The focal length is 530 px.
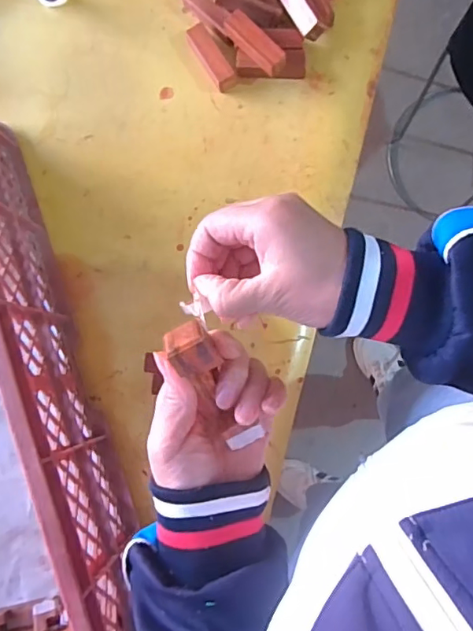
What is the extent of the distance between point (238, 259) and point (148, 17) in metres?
0.462

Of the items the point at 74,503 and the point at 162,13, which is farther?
the point at 162,13

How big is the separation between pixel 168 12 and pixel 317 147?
0.799ft

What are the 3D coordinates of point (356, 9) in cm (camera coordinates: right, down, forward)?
(13.8, -35.6, 61.7)

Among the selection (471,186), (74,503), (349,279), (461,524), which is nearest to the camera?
(461,524)

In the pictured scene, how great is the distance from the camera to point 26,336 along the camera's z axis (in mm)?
498

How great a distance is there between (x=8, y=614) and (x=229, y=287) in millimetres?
487

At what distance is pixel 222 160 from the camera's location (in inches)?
23.75

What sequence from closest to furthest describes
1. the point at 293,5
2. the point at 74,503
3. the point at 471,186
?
the point at 74,503 < the point at 293,5 < the point at 471,186

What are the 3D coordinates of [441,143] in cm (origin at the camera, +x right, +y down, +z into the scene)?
(48.9, -41.3, 127.2)

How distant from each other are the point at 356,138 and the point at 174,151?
0.208 m

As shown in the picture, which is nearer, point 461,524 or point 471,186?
point 461,524

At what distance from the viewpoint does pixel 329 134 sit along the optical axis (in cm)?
60.1

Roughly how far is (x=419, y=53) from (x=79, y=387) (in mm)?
1278

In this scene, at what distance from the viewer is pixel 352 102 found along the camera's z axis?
1.998 feet

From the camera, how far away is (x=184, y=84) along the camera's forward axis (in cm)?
62.0

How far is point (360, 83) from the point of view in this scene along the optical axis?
0.610 m

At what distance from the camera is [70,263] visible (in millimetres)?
606

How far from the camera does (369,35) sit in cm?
61.4

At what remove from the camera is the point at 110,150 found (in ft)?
2.041

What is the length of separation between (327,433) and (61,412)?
34.14 inches

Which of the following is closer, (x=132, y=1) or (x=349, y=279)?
(x=349, y=279)

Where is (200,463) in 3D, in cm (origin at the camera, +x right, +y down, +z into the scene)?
(-2.0, 8.2, 29.5)
